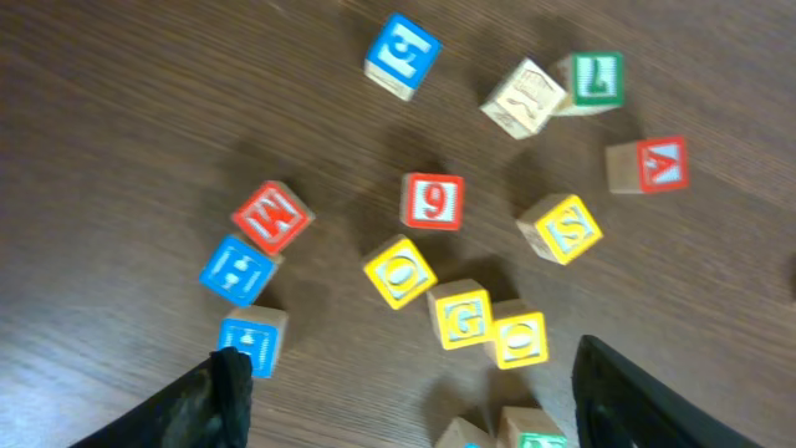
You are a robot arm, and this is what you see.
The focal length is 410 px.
Suppose you tipped the photo onto its side so its top edge faced right. Which of the yellow cube seen at [399, 273] or the green-faced cube seen at [590, 72] would sit nearer the left edge?
the yellow cube
Moving the green-faced cube seen at [590, 72] only sideways to close the gap with the yellow cube seen at [399, 273], does it go right or left?
left
If the green-faced cube seen at [590, 72] and the yellow cube seen at [399, 273] traded places in a tray, with the green-faced cube seen at [590, 72] moving to where the yellow cube seen at [399, 273] is, which way in the image would the green-faced cube seen at [590, 72] move, right or left?
left
